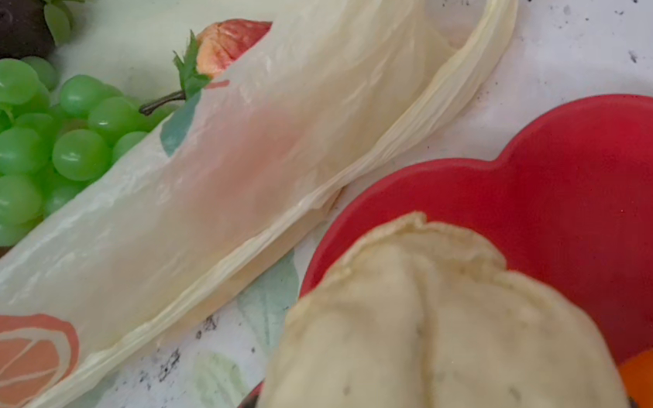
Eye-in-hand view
the spot at pixel <527, 107> range from camera = 22.5 cm.
distance camera to the spot at pixel <201, 56> = 22.7 cm.
estimated depth of the spot at pixel <507, 210> = 18.7 cm.
distance from camera to the spot at pixel <182, 135> = 17.2 cm.
depth of the spot at pixel <136, 249> = 18.4 cm.
nearer to lens (the spot at pixel <48, 265> / the spot at pixel <1, 114>) = The spot at pixel <48, 265>.
